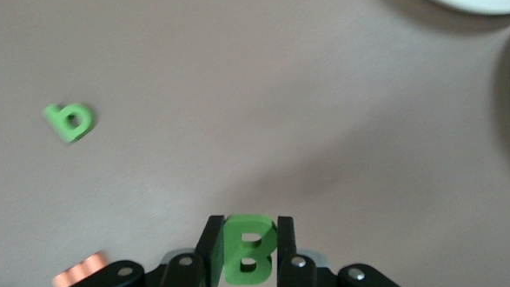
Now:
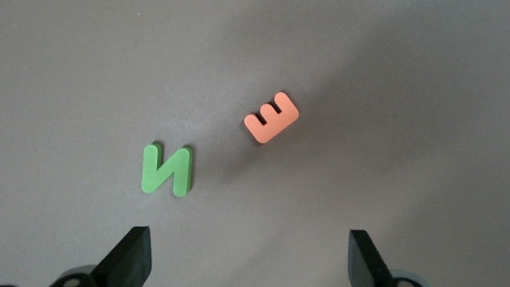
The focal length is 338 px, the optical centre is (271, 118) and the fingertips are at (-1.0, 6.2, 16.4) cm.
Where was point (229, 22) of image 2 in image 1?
[60, 190]
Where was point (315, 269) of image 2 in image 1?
out of view
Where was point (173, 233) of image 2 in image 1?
out of view
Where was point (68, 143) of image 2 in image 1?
out of view
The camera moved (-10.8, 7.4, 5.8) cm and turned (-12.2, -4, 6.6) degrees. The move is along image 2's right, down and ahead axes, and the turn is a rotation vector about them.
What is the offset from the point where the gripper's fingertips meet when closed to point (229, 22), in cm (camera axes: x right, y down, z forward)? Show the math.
In image 1: (60, 190)
Lens distortion: small
With the camera's turn undone = (60, 190) rotated by (12.2, 4, -6.6) degrees = (102, 137)
Shift in x = 102 - 229 = -127 px
Pixels from centre = 102 - 271 = -169 px
Depth = (focal length × move right - pixels from centre × move ahead) / shift = (338 × (-10.8) - (-169) × 5.8) / (-127) = (-3650.4 - (-980.2)) / (-127) = -2670.2 / (-127) = 21.0 cm
Right of the camera = (x - centre x) × depth / focal length = (229 - 271) × 21.0 / 338 = -2.6 cm
Down from the camera = (y - centre y) × depth / focal length = (22 - 118) × 21.0 / 338 = -6.0 cm
From the fingertips = (right, down, depth) - fingertips = (-2.6, -6.0, 21.0) - (-1.0, 6.2, 16.4) = (-1.6, -12.2, 4.6) cm
Between the fingers? no
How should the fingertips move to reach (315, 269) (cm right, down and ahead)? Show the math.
In image 1: out of view, so can't triangulate
Depth ≈ 22.6 cm
Right of the camera = (x - centre x) × depth / focal length = (315 - 271) × 22.6 / 338 = 2.9 cm
Down from the camera = (y - centre y) × depth / focal length = (269 - 118) × 22.6 / 338 = 10.1 cm
From the fingertips = (right, down, depth) - fingertips = (2.9, 10.1, 22.6) - (-1.0, 6.2, 16.4) = (3.9, 3.9, 6.2) cm
Between the fingers? no
